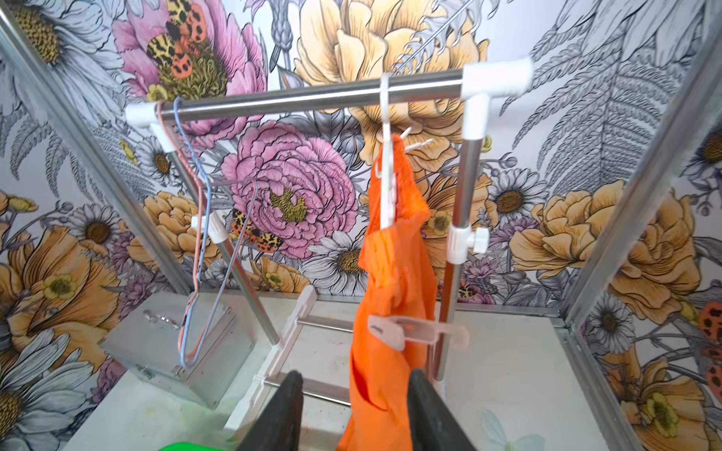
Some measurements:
Give the distance from the end effector fingertips to the white plastic clothespin at <395, 329>.
Around 0.074 meters.

